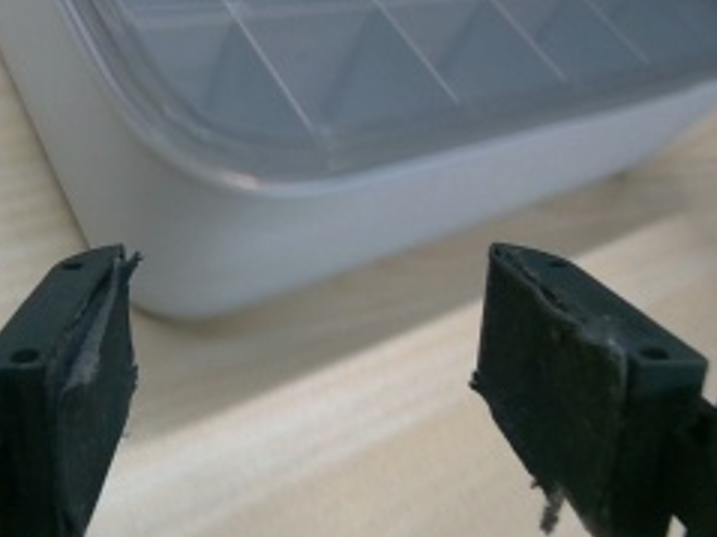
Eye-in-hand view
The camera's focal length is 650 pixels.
please estimate depth for pixel x=178, y=397
Roughly is fine.
Approximately 19 cm.
If you measured from the camera, would pixel x=214, y=475 or pixel x=313, y=355 be closer?
I'd say pixel x=214, y=475.
Can you tell how far pixel x=211, y=124 is from the camera? Roughly is fine.
Somewhere near 14 cm.
Say which is more distant from the camera: pixel x=223, y=460 or pixel x=160, y=112.
Pixel x=223, y=460 sits farther back.
How far from pixel x=313, y=355 is pixel x=214, y=475? Roughly is fine.
Straight line: 5 cm.
From the camera, how far is pixel x=709, y=445? Roughly is fine.
7 cm from the camera.
Calculate the distance from pixel x=178, y=397 to pixel x=160, y=112. Roughly is fine.
Best guess: 9 cm.
